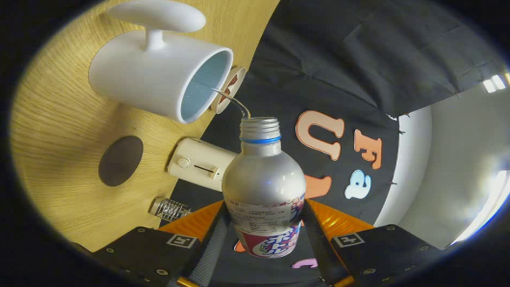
Q1. Reading the picture like a line of English text, which of the white cup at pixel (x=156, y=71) or the silver bottle at pixel (x=264, y=184) would you reach last?
A1. the silver bottle

Q2. Which side should I shove the dark brown round coaster at pixel (x=120, y=160) from, right or left, so it slides out of the frame across the closer side edge?
A2. right

Q3. A person faces the camera. To push the white cup toward the silver bottle at pixel (x=264, y=184), which way should they slide it, their right or left?
A3. left

Q4. If the dark brown round coaster at pixel (x=120, y=160) were slid straight up to the top edge of the photo, would it still be in the right half?
A4. no

